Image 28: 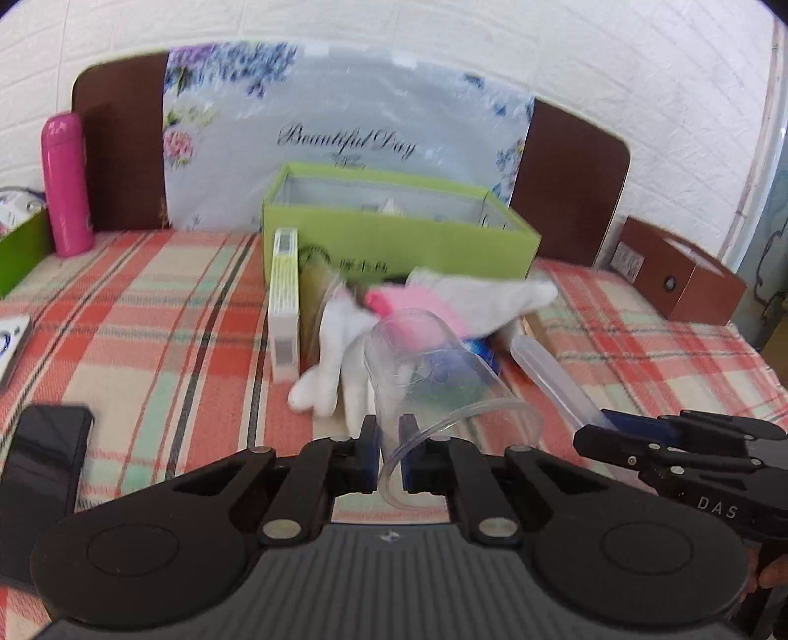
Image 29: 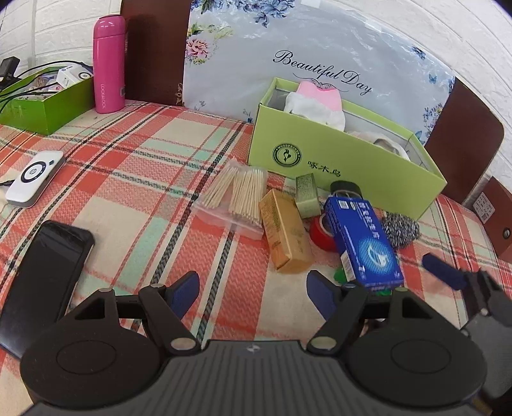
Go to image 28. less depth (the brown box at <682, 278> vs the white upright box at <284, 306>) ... the white upright box
